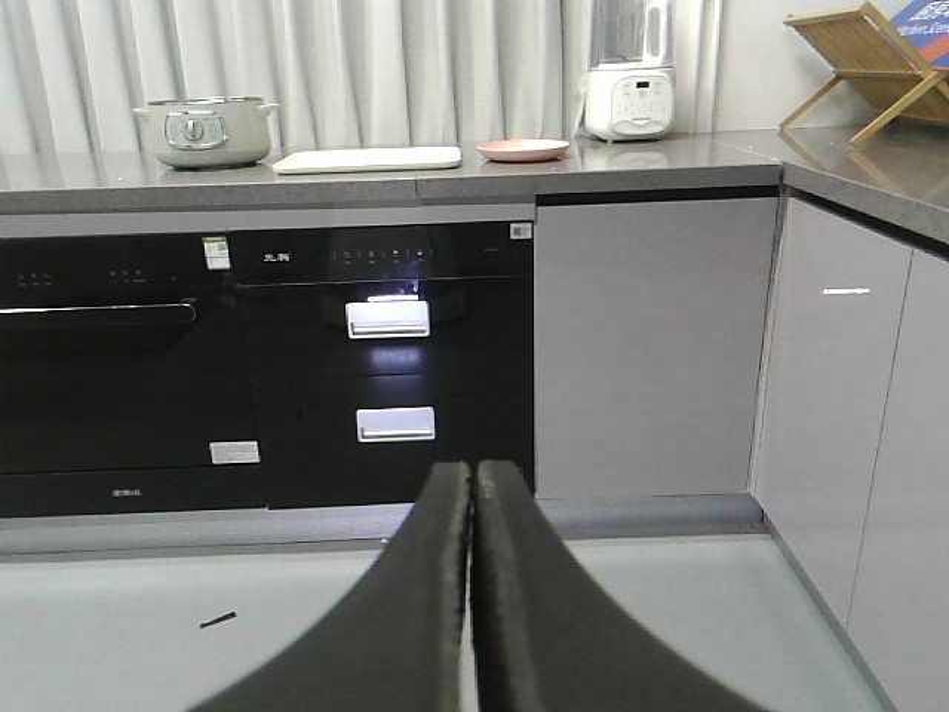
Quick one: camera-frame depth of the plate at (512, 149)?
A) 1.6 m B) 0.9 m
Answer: A) 1.6 m
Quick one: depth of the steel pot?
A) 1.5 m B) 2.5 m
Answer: A) 1.5 m
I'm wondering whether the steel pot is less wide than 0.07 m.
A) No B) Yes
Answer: A) No
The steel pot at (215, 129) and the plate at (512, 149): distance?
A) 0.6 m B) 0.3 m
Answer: A) 0.6 m
